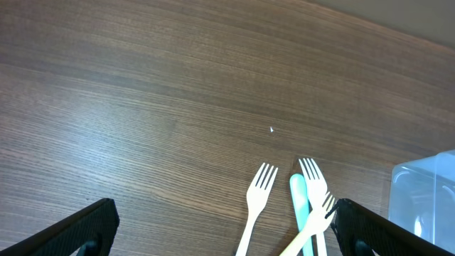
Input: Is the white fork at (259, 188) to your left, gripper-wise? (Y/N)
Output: N
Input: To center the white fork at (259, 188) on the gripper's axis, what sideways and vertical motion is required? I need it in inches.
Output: right 1.6 inches, down 4.8 inches
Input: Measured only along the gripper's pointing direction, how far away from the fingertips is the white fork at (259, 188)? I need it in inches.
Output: 6.2 inches
